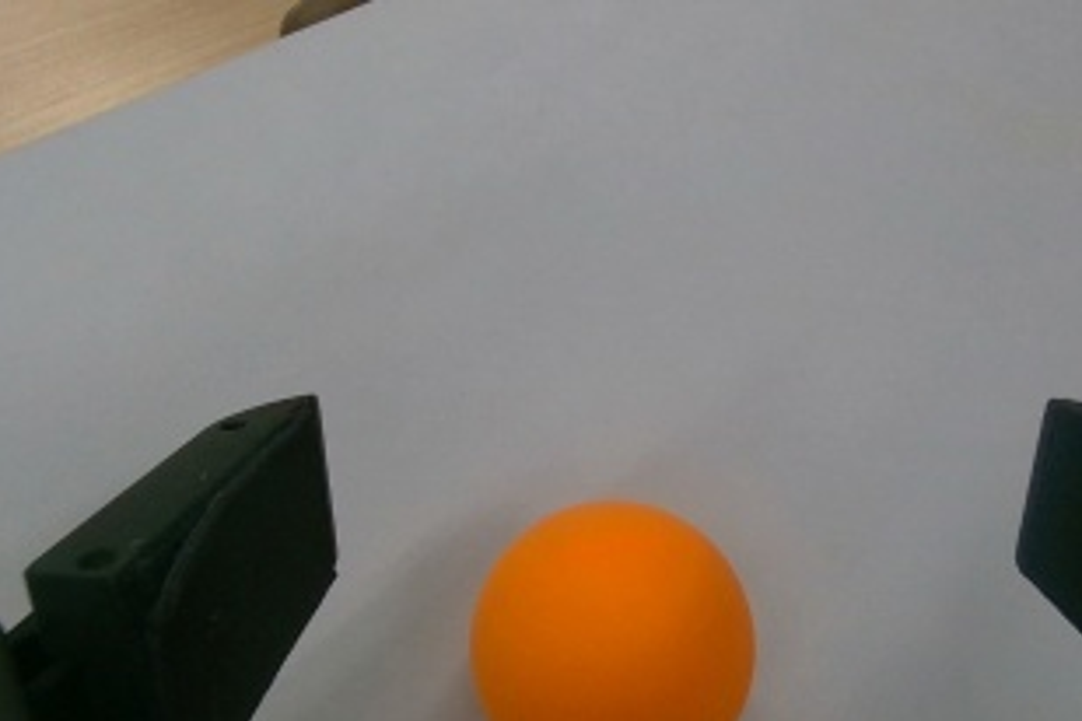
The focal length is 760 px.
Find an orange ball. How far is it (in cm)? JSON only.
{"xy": [611, 645], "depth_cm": 9.6}
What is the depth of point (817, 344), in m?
0.167
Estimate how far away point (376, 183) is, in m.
0.178
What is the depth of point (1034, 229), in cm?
19.4
